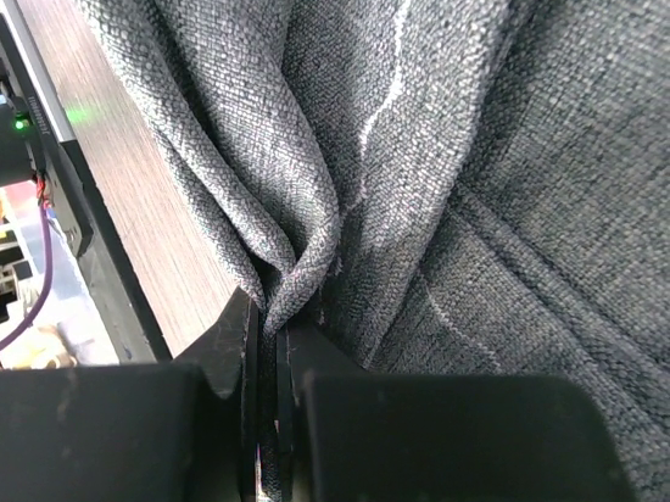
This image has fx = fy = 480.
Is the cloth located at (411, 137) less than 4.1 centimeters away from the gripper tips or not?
No
